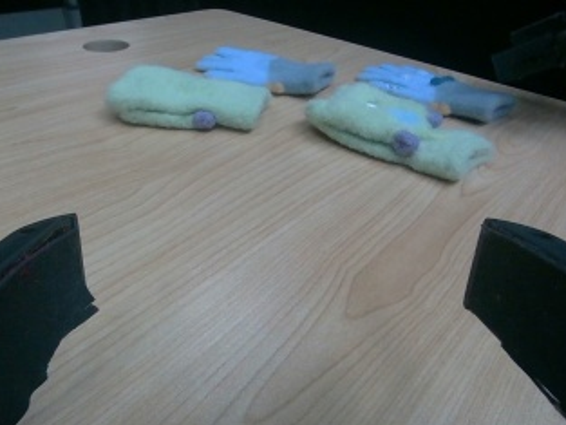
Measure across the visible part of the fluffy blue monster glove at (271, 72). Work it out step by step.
Actual span: about 13.0 cm
Endpoints: (198, 61), (330, 82)
Span in pixels = sqrt((330 - 198)^2 + (82 - 61)^2) = 134 px
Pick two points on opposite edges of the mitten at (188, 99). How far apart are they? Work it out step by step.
Actual span: about 10.9 cm
Endpoints: (109, 90), (263, 109)
Span in pixels = sqrt((263 - 109)^2 + (109 - 90)^2) = 155 px
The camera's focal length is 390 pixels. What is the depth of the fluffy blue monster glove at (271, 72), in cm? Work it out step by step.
Depth = focal length * actual span / span in pixels = 390 * 13.0 / 134 = 37.8 cm
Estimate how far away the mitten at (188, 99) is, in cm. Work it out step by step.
Depth = focal length * actual span / span in pixels = 390 * 10.9 / 155 = 27.4 cm
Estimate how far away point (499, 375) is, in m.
0.141
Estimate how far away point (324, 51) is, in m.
0.462
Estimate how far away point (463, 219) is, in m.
0.214
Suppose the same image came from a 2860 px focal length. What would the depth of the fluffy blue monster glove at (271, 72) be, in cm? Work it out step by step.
Depth = focal length * actual span / span in pixels = 2860 * 13.0 / 134 = 277.5 cm
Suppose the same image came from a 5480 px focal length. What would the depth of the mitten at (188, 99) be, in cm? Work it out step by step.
Depth = focal length * actual span / span in pixels = 5480 * 10.9 / 155 = 385.4 cm
